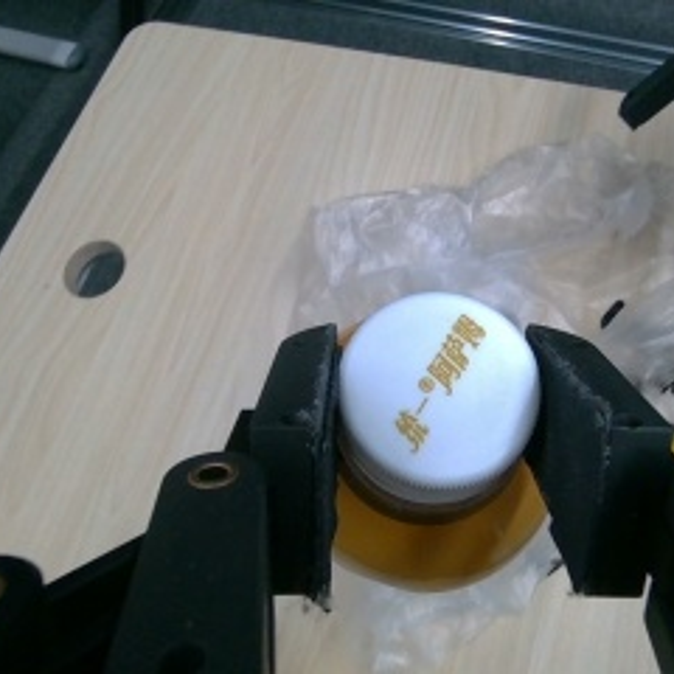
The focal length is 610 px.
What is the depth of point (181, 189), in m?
0.484
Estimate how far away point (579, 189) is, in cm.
44.1
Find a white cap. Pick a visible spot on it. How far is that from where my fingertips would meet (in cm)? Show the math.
Where the fingertips would meet: at (431, 377), depth ≈ 11.4 cm
White cap: at (439, 363), depth ≈ 9.3 cm
Forward = object depth − fingertip depth = 9.3 − 11.4 = -2.1 cm
Right of the fingertips ≈ 0.0 cm
Down from the fingertips ≈ -0.3 cm
Distance = √(forward² + right² + down²) = √((-2.1)² + 0.0² + (-0.3)²) = 2.1 cm
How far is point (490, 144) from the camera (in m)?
0.470
